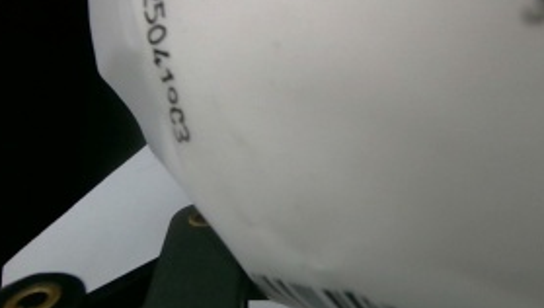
Operator: Depth of the spot at pixel (106,201) from the viewer, in cm?
Robot: 34.3 cm
Operator: Which object, the spot at pixel (110,182) or the spot at pixel (170,188), has more distance to the camera?
Robot: the spot at pixel (110,182)
Operator: Estimate the camera's range to the spot at pixel (63,236). Use cm.
Robot: 33.9 cm
